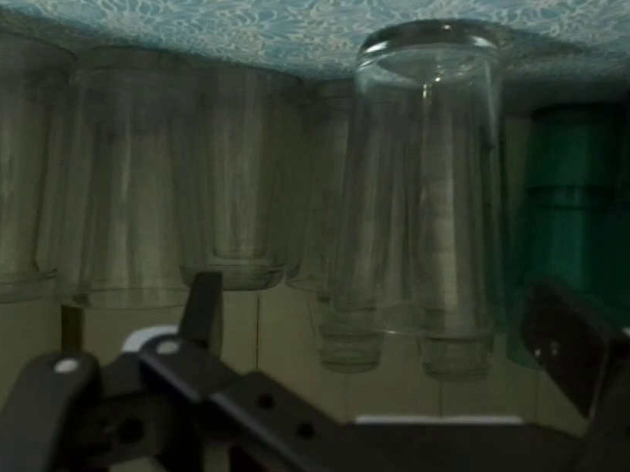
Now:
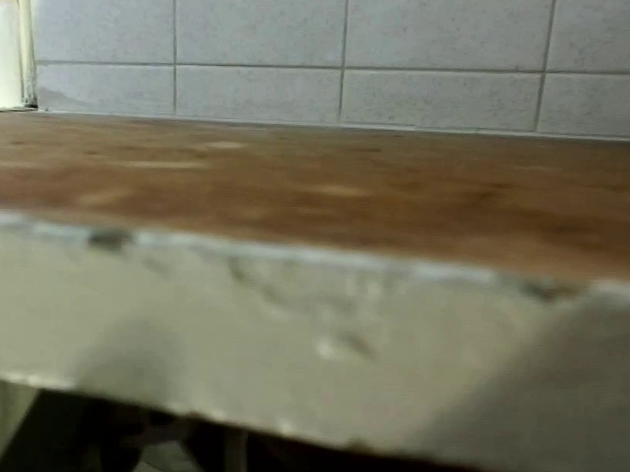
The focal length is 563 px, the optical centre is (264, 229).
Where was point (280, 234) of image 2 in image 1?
out of view
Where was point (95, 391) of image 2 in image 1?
on the gripper
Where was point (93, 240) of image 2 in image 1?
out of view
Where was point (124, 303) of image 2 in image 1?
out of view
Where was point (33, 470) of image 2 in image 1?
on the gripper
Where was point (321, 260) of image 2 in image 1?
out of view
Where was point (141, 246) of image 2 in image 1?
out of view
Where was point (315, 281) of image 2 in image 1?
out of view
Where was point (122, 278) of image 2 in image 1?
out of view
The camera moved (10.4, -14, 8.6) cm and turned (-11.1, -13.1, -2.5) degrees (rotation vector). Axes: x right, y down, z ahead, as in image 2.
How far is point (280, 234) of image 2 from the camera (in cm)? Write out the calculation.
In image 1: out of view, so can't triangulate
Estimated depth ≈ 6.2 cm
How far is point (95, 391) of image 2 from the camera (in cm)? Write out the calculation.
In image 1: it moves with the camera, so can't triangulate
Estimated depth ≈ 6.7 cm
